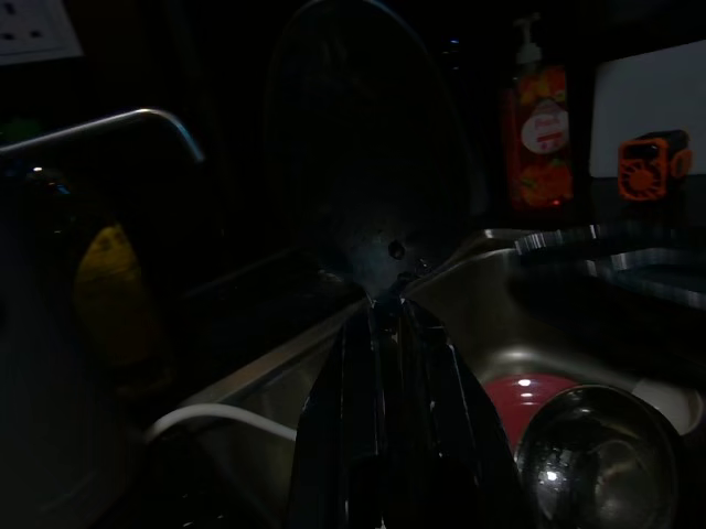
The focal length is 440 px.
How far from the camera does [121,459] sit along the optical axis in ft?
1.03

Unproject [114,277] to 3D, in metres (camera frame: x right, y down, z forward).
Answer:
(-0.225, 0.010, 0.422)

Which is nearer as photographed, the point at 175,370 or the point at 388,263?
the point at 388,263

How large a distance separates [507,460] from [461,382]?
0.01 meters

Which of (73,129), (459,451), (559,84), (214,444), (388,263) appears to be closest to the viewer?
(459,451)

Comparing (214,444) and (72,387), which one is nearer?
(72,387)

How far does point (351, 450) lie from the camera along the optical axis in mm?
65

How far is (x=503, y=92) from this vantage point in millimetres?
655

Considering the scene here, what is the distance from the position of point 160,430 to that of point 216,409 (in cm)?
5.4

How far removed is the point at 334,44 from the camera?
0.11 meters

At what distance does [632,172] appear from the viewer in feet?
2.02

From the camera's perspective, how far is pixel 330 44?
0.360 feet

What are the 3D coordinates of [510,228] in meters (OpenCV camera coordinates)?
(0.248, -0.058, 0.682)

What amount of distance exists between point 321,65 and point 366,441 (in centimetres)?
9.1

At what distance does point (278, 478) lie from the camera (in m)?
0.45

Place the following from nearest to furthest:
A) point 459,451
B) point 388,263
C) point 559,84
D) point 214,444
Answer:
point 459,451 → point 388,263 → point 214,444 → point 559,84

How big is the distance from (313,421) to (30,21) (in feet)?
1.66

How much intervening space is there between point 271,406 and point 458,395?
42.0cm

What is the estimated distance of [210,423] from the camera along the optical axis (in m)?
0.41

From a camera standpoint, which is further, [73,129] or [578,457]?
[578,457]

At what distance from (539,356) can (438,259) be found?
0.62 m

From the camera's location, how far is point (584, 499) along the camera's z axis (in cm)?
39.6

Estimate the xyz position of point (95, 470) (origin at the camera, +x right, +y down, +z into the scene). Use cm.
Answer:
(-16.9, 13.6, 29.3)
